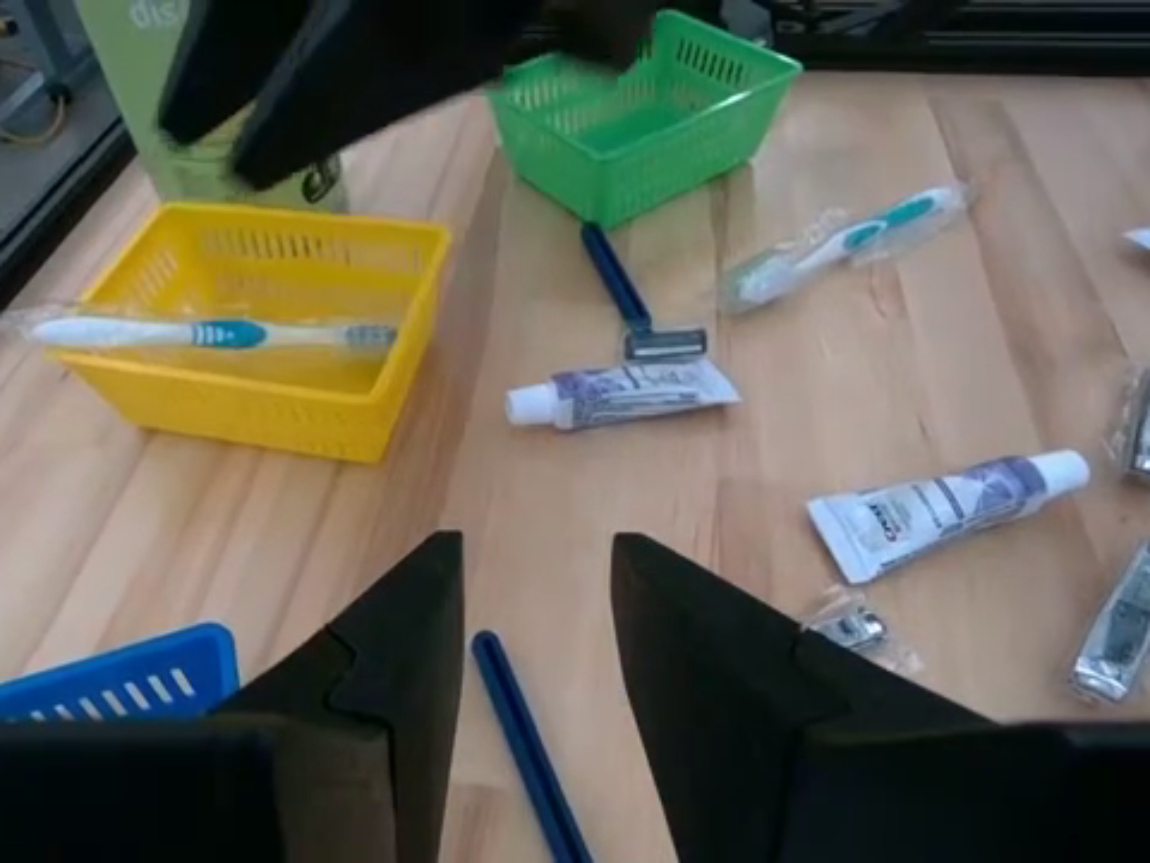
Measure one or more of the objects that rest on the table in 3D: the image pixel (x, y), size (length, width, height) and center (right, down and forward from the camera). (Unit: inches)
1. toothpaste tube: [868, 535]; [3.8, 1.3, 1.0]; [5.5, 1.1, 12.4] in
2. toothpaste tube: [573, 401]; [3.9, 0.9, 0.9]; [0.8, -0.5, 13.6] in

